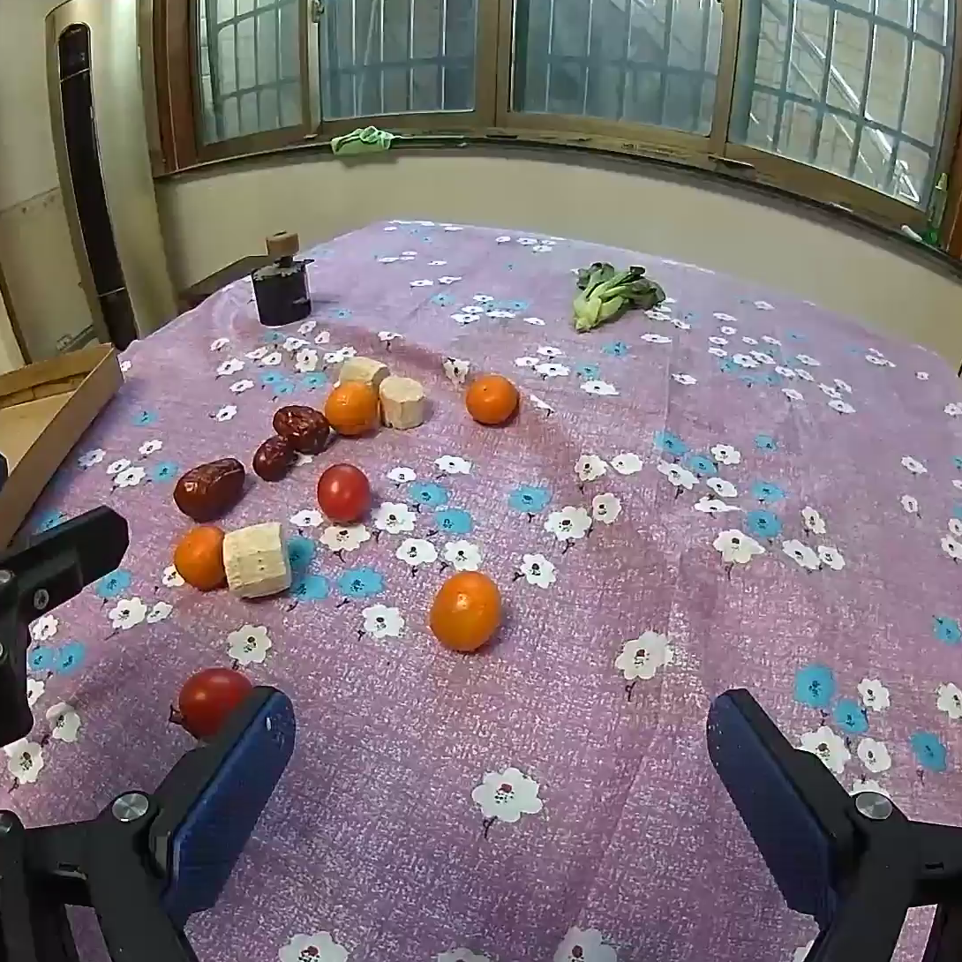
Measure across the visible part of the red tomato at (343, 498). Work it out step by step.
Physical span ≈ 3.3 cm
Opposite edges: (343, 463), (343, 524)
Span in the image = 524 − 463 = 61 px
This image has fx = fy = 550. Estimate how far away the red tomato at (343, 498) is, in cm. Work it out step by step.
Distance = focal length × physical span ÷ span in the image = 550 × 3.3 ÷ 61 = 29.8 cm
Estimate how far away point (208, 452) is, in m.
0.341
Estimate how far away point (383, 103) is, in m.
1.326
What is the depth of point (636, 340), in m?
0.471
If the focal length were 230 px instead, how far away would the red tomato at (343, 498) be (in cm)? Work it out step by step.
Distance = focal length × physical span ÷ span in the image = 230 × 3.3 ÷ 61 = 12.4 cm
